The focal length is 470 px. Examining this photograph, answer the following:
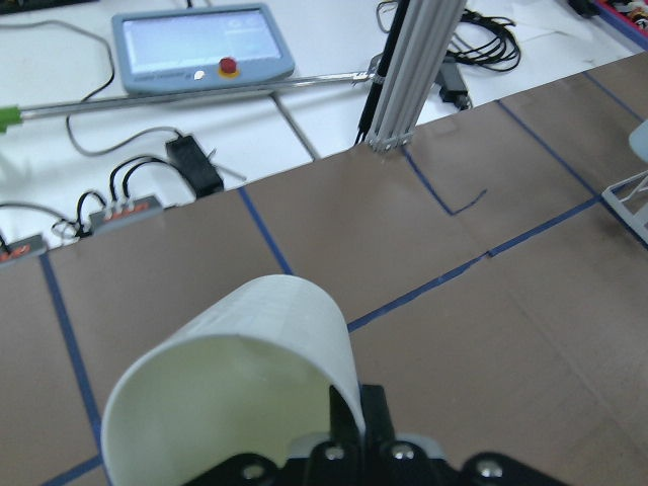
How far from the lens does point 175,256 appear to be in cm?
54.6

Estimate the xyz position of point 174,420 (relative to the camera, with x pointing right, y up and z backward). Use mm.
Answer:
(-53, -62, -165)

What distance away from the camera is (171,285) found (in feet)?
1.726

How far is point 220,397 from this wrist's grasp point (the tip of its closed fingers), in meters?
0.059

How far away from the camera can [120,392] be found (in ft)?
0.463

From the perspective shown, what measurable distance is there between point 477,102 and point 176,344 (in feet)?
3.004

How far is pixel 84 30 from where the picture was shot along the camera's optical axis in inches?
33.58

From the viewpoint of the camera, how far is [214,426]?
0.174 meters

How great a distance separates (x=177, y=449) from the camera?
0.527 ft

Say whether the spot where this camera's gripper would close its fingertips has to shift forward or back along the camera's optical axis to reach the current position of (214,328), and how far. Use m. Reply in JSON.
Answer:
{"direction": "back", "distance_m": 0.025}

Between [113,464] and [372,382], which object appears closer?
[113,464]

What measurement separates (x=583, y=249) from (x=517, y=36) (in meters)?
0.655

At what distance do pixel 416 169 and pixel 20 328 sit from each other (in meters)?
0.527

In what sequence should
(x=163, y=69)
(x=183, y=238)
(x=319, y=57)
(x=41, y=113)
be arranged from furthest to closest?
(x=319, y=57)
(x=163, y=69)
(x=41, y=113)
(x=183, y=238)

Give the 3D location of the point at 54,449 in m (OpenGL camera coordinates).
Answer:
(-0.245, -0.184, -0.421)

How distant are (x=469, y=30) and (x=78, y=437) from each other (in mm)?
1063

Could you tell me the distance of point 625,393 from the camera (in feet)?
1.766

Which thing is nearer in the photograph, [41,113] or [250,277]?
[250,277]

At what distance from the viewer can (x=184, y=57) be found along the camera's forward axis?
817 mm

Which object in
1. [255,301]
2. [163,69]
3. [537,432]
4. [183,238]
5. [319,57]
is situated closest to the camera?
[255,301]

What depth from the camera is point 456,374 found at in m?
0.519

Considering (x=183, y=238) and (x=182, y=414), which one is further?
(x=183, y=238)

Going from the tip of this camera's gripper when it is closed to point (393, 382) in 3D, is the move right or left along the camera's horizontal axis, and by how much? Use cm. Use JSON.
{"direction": "right", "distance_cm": 5.9}

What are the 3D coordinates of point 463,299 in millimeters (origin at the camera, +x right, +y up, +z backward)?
(168, -67, -576)

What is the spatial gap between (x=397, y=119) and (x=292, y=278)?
19.38 inches

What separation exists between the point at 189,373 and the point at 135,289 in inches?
14.81

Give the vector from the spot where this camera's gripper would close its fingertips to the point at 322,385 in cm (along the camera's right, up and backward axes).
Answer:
(-1.4, -0.2, -3.8)
